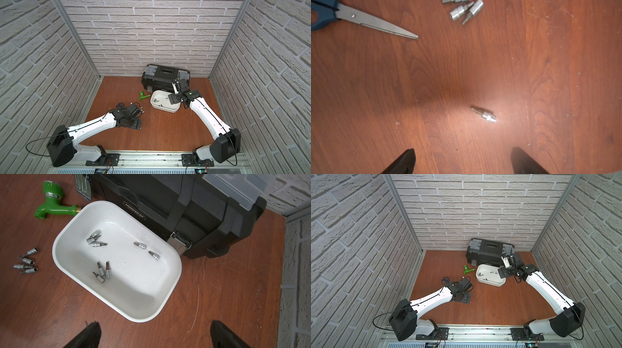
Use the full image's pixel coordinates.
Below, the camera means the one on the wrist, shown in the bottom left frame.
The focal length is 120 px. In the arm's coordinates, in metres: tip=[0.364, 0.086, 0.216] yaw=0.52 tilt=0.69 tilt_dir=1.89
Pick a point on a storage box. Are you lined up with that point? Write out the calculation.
Storage box: pixel (139, 289)
Going straight down, the gripper lands at: (143, 302)
Gap right in the image: about -0.010 m
Gap up in the image: about 0.027 m
Image right, in the arm's axes = (cos(yaw), sin(yaw)) = (cos(0.52), sin(0.52)) = (0.868, 0.497)
Image up, in the arm's axes = (-sin(yaw), cos(yaw)) = (-0.497, 0.868)
Move = gap right * image right + gap up * image up = -0.010 * (0.868, 0.497) + 0.027 * (-0.497, 0.868) = (-0.022, 0.018) m
New position = tip + move = (0.364, 0.086) + (-0.022, 0.018) = (0.342, 0.104) m
Distance to move = sqrt((-0.022)^2 + 0.018^2) = 0.028 m
Lined up (within 0.02 m)? 0.028 >= 0.02, so no
